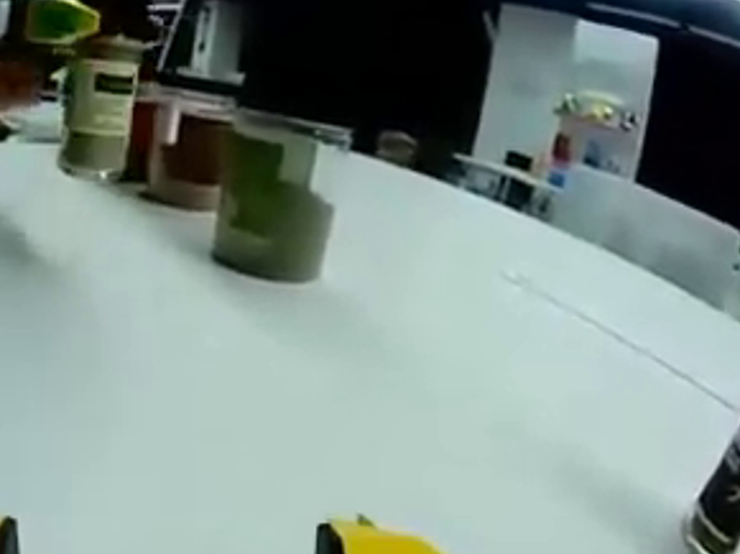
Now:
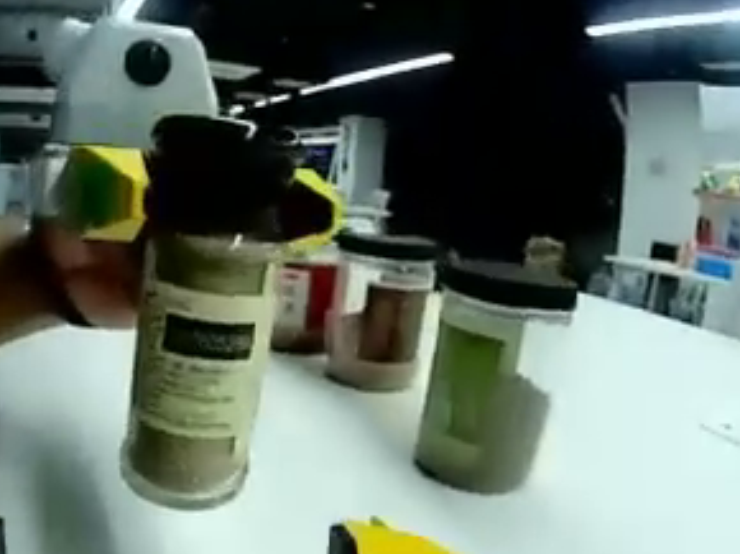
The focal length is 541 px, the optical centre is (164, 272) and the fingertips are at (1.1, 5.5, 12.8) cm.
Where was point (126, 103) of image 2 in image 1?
out of view
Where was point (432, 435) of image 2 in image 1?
[225, 228]
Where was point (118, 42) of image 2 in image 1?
out of view
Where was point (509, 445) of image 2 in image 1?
[295, 241]
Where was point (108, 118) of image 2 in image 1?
out of view
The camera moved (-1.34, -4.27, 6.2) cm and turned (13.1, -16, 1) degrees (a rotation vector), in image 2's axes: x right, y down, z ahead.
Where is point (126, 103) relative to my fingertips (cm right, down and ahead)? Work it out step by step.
Same point in image 1: out of view, so can't triangulate
Depth by eye ~ 24.1 cm
Right of the camera ~ -1.7 cm
Down from the camera ~ -7.8 cm
Offset = (right, down, depth) - fingertips = (-1.7, -7.8, 24.1) - (1.1, 5.5, 12.8) = (-2.8, -13.3, 11.3) cm
Between the fingers? no
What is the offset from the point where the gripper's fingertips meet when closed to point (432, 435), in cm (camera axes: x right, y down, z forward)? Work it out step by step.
Same point in image 1: (225, 228)
Lens distortion: too large to triangulate
Depth by eye ~ 27.3 cm
Right of the camera ~ 15.4 cm
Down from the camera ~ 9.3 cm
Offset = (right, down, depth) - fingertips = (15.4, 9.3, 27.3) - (1.1, 5.5, 12.8) = (14.3, 3.8, 14.5) cm
Between the fingers? no
